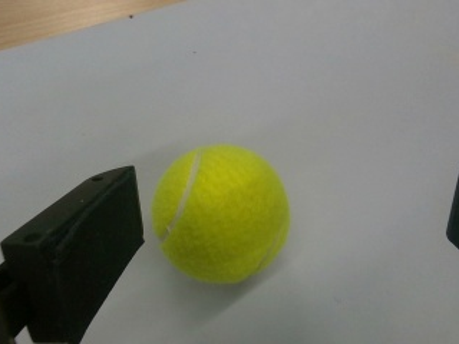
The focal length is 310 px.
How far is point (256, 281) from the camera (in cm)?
17.9
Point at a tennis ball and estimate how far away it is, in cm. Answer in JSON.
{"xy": [220, 207], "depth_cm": 12.6}
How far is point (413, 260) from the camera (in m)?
0.21
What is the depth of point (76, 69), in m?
0.21
